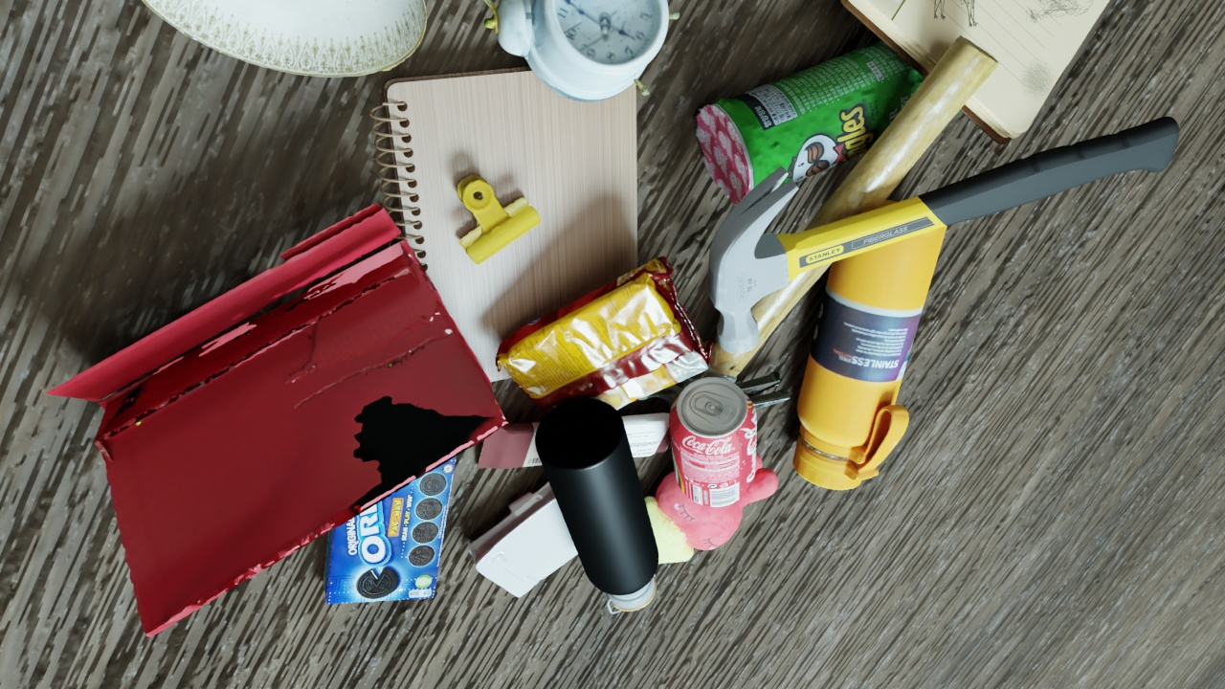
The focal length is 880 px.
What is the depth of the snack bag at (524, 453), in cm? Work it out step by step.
Edge pixels: (481, 449), (666, 433)
True size across the line of sight ~ 14.4 cm
Apparent size = sqrt((666 - 481)**2 + (449 - 433)**2) = 186 px
Depth = focal length * true size / apparent size = 880 * 14.4 / 186 = 68.1 cm
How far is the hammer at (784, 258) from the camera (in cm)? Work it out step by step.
Edge pixels: (718, 326), (1178, 124)
True size across the line of sight ~ 33.1 cm
Apparent size = sqrt((1178 - 718)**2 + (326 - 124)**2) = 502 px
Depth = focal length * true size / apparent size = 880 * 33.1 / 502 = 58.0 cm
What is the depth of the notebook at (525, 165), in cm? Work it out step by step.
Edge pixels: (499, 71), (499, 381)
True size across the line of sight ~ 20.8 cm
Apparent size = 381 - 71 = 310 px
Depth = focal length * true size / apparent size = 880 * 20.8 / 310 = 59.0 cm
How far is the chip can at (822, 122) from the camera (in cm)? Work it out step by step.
Edge pixels: (703, 159), (923, 79)
True size across the line of sight ~ 16.2 cm
Apparent size = sqrt((923 - 703)**2 + (159 - 79)**2) = 234 px
Depth = focal length * true size / apparent size = 880 * 16.2 / 234 = 60.9 cm
